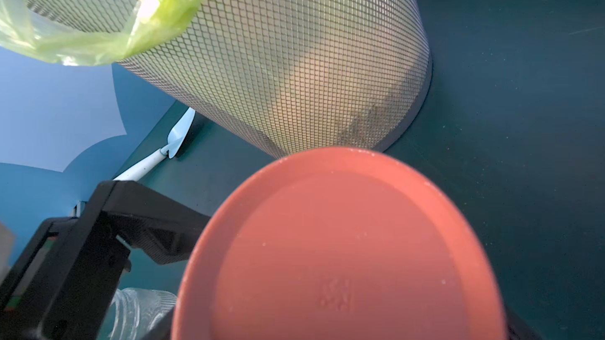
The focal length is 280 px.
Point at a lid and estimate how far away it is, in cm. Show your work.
Location: (341, 299)
Edges: (183, 276), (493, 276)
Span in the image = 493 - 183 = 310 px
Actual span ≈ 7.5 cm
Distance = focal length * actual span / span in the image = 280 * 7.5 / 310 = 6.8 cm
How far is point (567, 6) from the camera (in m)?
0.240
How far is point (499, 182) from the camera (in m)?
0.205
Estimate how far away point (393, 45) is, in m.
0.210
